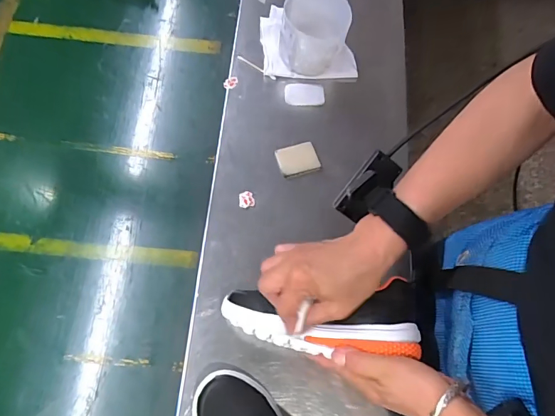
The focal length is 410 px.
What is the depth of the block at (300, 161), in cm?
57.9
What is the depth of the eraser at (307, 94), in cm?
61.0
